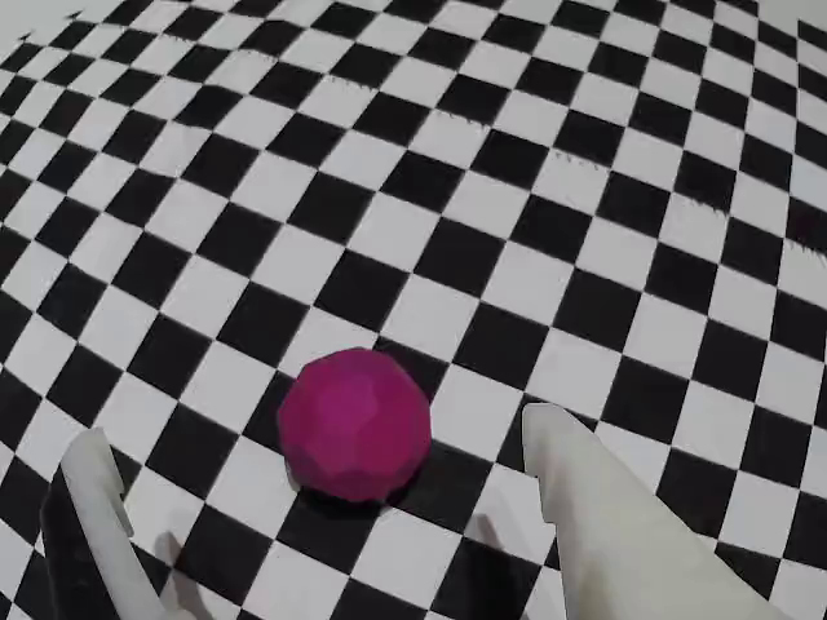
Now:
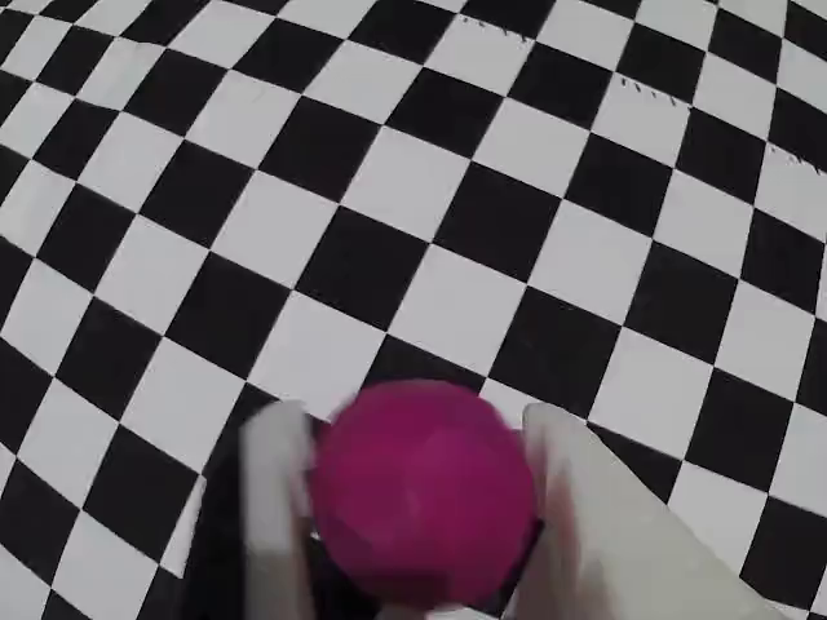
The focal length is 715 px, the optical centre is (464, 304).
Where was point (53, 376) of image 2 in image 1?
[127, 372]
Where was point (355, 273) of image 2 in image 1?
[362, 297]
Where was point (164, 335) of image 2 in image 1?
[219, 341]
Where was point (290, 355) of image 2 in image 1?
[314, 354]
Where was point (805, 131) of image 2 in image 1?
[711, 183]
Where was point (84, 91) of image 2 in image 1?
[146, 163]
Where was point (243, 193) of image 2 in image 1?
[277, 241]
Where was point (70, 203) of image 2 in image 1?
[139, 245]
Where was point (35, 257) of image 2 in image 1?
[110, 284]
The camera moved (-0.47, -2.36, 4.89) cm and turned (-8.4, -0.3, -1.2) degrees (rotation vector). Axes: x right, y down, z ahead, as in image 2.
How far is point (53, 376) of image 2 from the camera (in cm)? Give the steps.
Same point in image 1: (127, 372)
Lens distortion: too large to triangulate
Depth by eye ≈ 12.2 cm
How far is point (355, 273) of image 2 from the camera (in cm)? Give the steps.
Same point in image 1: (362, 297)
Lens distortion: small
Without the rotation = (362, 297) rotated by (8.4, 0.3, 1.2) degrees = (366, 189)
Parallax in y = 189 − 273 = -84 px
Pixels from centre = 189 − 304 = -115 px
Depth = (focal length × move down − pixels from centre × move ahead) ÷ parallax = (715 × (-2.36) − (-115) × 4.89) ÷ (-84) = (-1687.4 − (-562.35)) ÷ (-84) = -1125.05 ÷ (-84) = 13.4 cm
